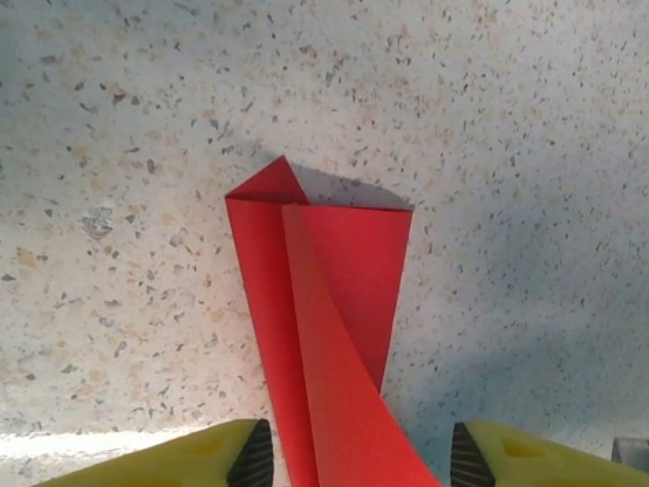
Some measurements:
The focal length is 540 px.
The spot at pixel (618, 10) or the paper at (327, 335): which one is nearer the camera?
The paper at (327, 335)
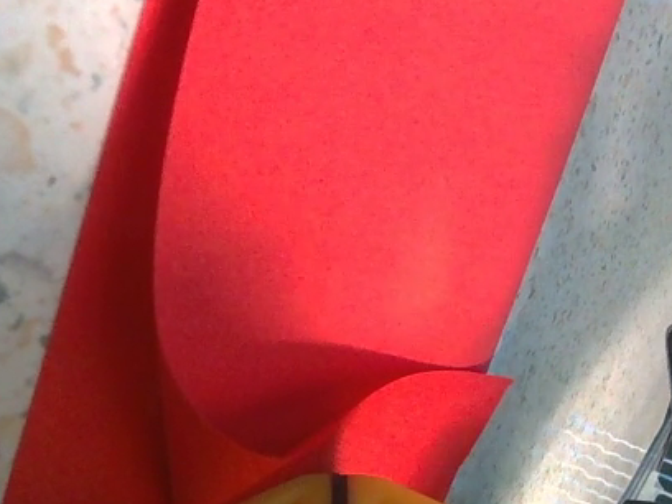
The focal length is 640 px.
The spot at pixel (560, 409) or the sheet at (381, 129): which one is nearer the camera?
The sheet at (381, 129)
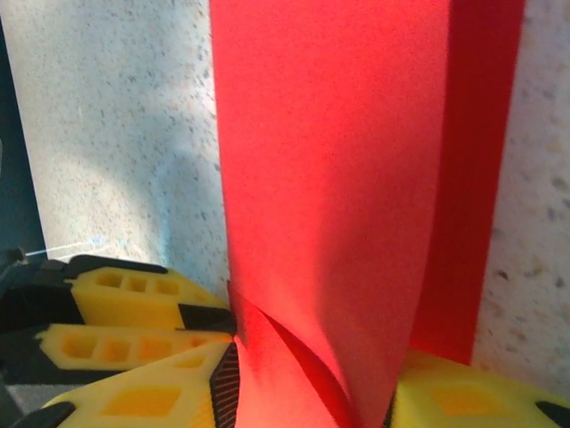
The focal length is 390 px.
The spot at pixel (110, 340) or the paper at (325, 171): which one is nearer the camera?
The paper at (325, 171)
